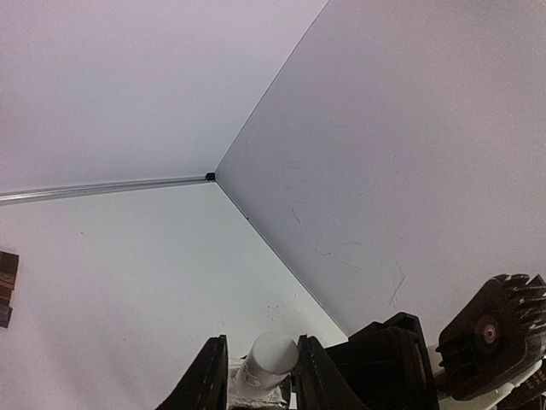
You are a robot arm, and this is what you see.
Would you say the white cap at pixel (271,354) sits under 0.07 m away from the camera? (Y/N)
N
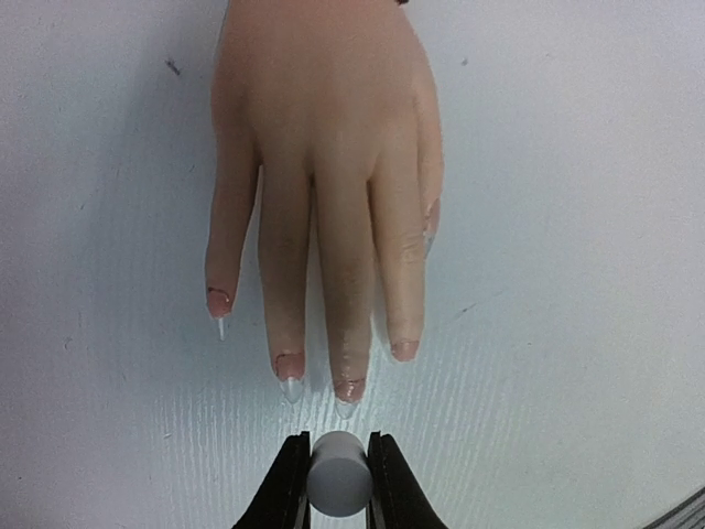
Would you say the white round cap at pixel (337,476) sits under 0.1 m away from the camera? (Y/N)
Y
